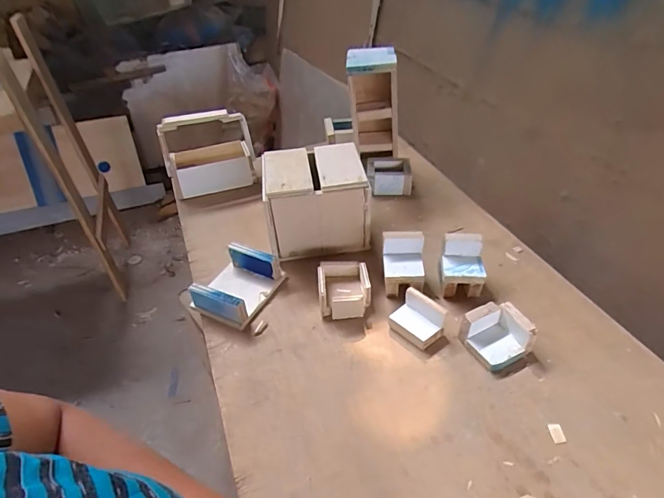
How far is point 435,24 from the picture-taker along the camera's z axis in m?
1.149

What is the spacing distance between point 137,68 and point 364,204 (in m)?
1.860

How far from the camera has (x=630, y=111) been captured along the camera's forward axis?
2.477 feet

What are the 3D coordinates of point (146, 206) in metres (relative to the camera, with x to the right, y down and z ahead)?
(-0.930, -0.214, 2.148)

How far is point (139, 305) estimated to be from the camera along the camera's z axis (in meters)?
1.663

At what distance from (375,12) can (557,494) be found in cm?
136.6

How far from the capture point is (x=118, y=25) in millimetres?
2064

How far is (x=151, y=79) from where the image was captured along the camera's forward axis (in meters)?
2.066

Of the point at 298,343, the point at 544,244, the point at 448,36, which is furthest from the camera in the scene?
the point at 448,36

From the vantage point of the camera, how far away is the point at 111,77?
2.008 meters

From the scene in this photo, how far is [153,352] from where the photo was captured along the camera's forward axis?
1.530 meters

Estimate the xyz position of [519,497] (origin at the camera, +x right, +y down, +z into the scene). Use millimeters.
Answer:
(187, 247, 426)

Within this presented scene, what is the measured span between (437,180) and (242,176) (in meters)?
0.391

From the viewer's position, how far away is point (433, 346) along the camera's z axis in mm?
567

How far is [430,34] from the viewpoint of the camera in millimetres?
1201

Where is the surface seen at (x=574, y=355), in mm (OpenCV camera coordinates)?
(313, 137, 554)

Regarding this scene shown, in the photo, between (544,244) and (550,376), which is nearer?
(550,376)

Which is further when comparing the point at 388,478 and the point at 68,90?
the point at 68,90

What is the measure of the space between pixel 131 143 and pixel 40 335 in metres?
1.023

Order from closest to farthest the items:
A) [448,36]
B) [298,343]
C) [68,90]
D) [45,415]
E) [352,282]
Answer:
[45,415] → [298,343] → [352,282] → [448,36] → [68,90]

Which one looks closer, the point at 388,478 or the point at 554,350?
the point at 388,478

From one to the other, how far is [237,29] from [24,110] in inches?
63.03

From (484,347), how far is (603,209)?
431 mm
